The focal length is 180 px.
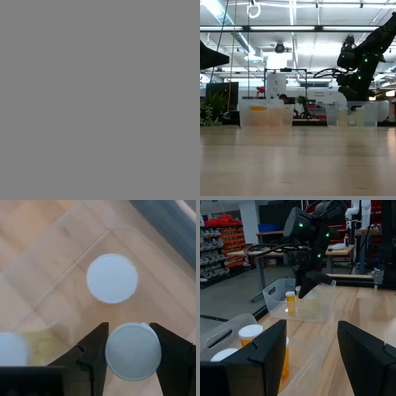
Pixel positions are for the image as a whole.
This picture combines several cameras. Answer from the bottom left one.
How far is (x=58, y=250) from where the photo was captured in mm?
153

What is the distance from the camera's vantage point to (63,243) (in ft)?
0.506

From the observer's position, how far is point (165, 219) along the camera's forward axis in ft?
0.494

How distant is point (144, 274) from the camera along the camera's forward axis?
148 mm

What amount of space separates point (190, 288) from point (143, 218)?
7.5 cm

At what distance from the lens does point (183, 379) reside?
62mm

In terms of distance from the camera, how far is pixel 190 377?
0.058 m

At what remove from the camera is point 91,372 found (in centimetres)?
6.1

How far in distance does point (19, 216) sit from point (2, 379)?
0.158 meters

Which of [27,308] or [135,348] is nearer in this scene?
[135,348]

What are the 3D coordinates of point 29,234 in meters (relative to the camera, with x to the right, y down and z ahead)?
(-0.059, -0.055, 0.156)

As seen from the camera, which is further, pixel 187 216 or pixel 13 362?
pixel 187 216

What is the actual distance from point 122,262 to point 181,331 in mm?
95

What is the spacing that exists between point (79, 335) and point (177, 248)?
0.113 meters

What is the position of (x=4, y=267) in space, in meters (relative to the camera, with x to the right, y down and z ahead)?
(-0.077, -0.025, 0.154)

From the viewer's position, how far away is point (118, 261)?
0.082m

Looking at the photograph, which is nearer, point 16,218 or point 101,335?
point 101,335

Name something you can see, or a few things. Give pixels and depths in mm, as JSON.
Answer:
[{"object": "white-capped medicine bottle", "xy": [133, 351], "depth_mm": 73}]
